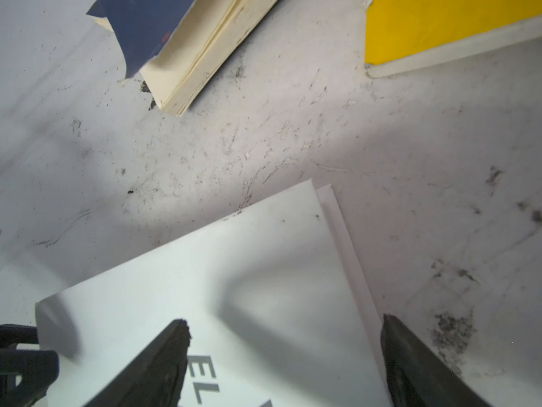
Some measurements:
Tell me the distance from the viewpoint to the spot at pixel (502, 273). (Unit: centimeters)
Somewhere near 9.8 cm.
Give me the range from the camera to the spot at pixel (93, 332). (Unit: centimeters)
That's 15.3 cm.
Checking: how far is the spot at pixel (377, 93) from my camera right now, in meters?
Somewhere near 0.122 m.
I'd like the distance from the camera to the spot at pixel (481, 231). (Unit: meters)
Roughly 0.102 m.
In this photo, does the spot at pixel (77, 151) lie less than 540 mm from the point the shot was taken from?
yes
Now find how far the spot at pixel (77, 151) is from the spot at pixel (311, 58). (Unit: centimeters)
Around 25.9 cm.
